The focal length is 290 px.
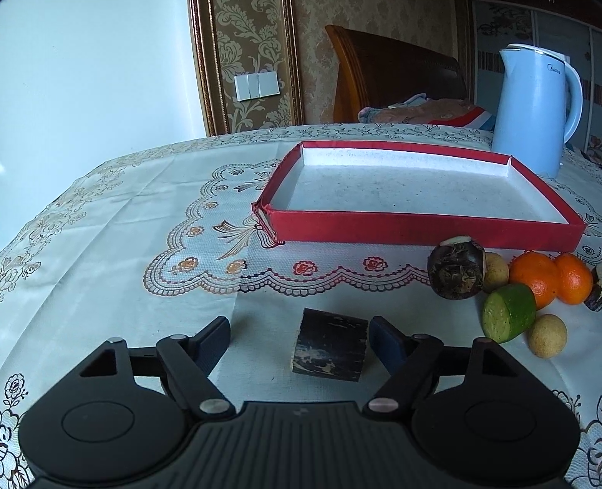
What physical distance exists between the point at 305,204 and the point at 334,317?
0.585ft

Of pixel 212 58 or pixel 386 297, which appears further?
pixel 212 58

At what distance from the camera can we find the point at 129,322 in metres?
0.18

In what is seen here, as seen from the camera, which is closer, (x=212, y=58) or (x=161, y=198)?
(x=161, y=198)

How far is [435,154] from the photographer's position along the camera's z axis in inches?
13.93

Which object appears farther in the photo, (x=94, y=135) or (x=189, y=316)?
(x=94, y=135)

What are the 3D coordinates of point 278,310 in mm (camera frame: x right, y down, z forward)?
(-15, 43, 185)

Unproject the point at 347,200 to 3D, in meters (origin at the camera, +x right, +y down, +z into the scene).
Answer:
(0.049, -0.047, 0.300)

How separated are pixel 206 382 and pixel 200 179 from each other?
36.9 cm

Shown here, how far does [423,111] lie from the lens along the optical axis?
3.909 ft

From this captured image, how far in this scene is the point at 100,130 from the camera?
26.04 inches

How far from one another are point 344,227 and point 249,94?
852 mm

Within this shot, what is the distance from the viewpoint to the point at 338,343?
126 millimetres

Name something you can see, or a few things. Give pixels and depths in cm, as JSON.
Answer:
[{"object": "red tray", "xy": [417, 227], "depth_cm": 21.3}]

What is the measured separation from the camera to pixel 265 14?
2.530ft

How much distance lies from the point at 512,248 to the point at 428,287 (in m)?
0.11

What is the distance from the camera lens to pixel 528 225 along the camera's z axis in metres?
0.19

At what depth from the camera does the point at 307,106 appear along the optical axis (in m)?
1.14
